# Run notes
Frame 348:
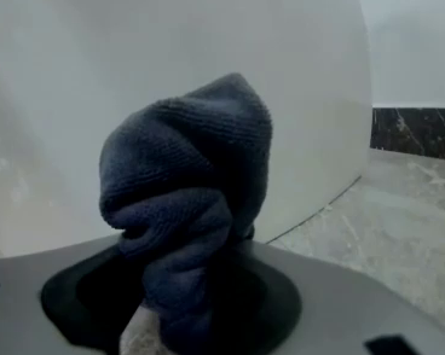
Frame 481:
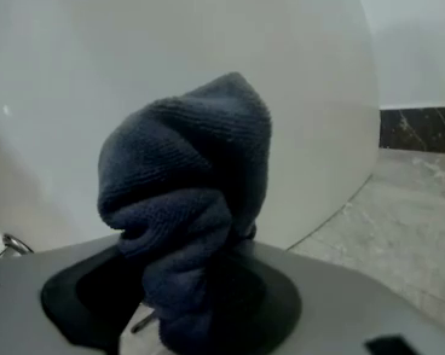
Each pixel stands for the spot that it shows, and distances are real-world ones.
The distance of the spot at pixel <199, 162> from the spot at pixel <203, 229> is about 0.030 metres.
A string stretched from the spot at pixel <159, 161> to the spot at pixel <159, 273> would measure 0.054 metres.
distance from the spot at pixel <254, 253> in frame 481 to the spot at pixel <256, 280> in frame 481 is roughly 0.017 metres
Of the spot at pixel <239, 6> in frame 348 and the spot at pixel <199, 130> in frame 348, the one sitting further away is the spot at pixel <239, 6> in frame 348.
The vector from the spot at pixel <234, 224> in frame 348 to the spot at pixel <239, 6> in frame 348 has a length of 0.340 metres.
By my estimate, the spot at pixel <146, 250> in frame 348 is 0.077 metres from the camera.
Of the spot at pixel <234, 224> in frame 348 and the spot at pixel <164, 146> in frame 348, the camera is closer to the spot at pixel <164, 146> in frame 348.
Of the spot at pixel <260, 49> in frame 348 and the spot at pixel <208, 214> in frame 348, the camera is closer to the spot at pixel <208, 214> in frame 348.
